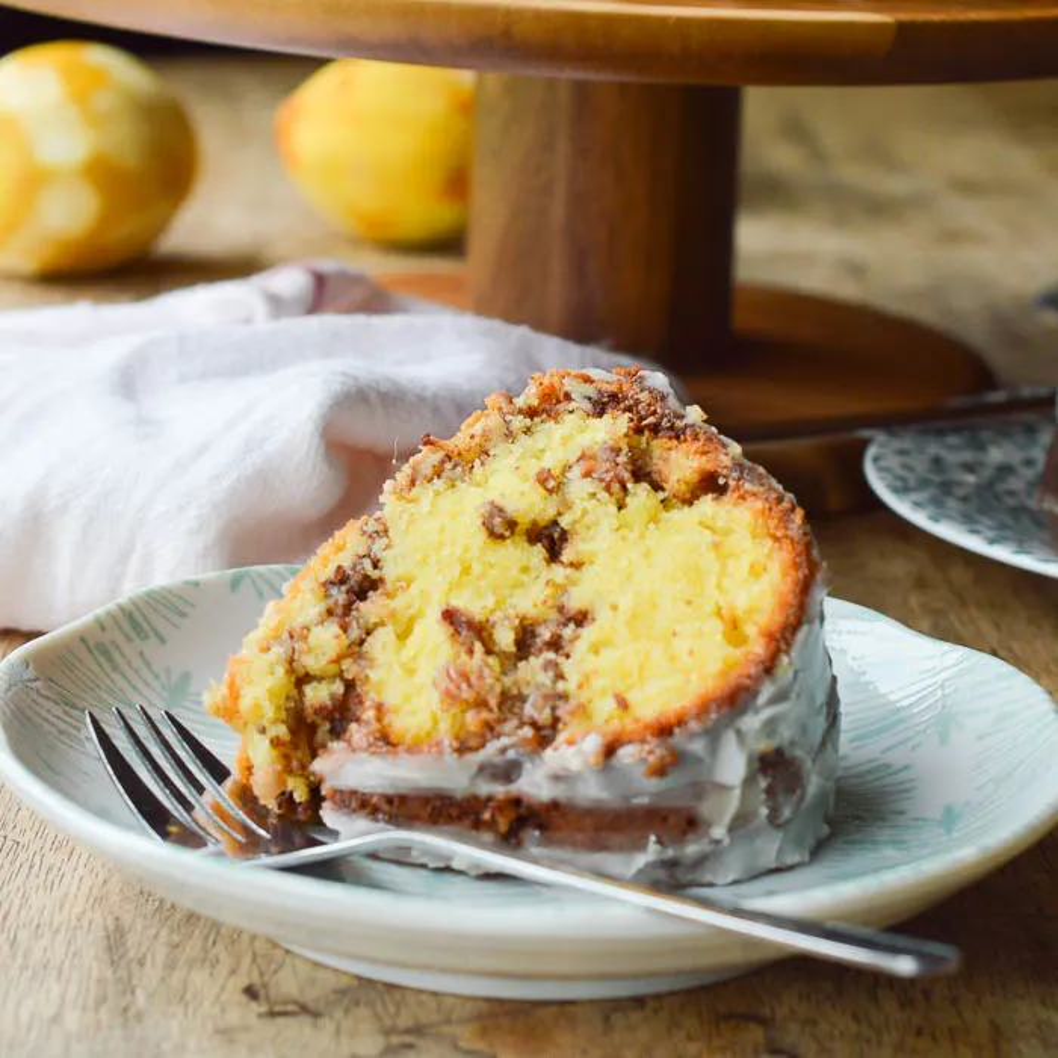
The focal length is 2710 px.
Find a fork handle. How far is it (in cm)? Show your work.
Position in the image: (664, 903)
Endpoints: (247, 860), (954, 963)
Span in the image = √((954 − 247)² + (963 − 860)²) = 714 px
Actual span ≈ 10.9 cm
Depth = focal length × actual span ÷ span in the image = 2710 × 10.9 ÷ 714 = 41.4 cm
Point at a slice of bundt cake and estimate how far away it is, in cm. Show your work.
Position in the image: (556, 646)
Endpoints: (230, 664), (819, 632)
Span in the image = √((819 − 230)² + (664 − 632)²) = 590 px
Actual span ≈ 10.2 cm
Depth = focal length × actual span ÷ span in the image = 2710 × 10.2 ÷ 590 = 46.9 cm
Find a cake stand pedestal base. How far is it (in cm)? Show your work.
Position in the image: (801, 375)
Endpoints: (384, 280), (987, 384)
Span in the image = √((987 − 384)² + (384 − 280)²) = 612 px
Actual span ≈ 17.6 cm
Depth = focal length × actual span ÷ span in the image = 2710 × 17.6 ÷ 612 = 77.9 cm
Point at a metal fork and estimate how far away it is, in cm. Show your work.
Position in the image: (212, 827)
Endpoints: (103, 761), (955, 966)
Span in the image = √((955 − 103)² + (966 − 761)²) = 876 px
Actual span ≈ 14.6 cm
Depth = focal length × actual span ÷ span in the image = 2710 × 14.6 ÷ 876 = 45.2 cm
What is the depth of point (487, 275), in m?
0.792
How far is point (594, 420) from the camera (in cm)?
49.7
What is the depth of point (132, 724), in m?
0.504
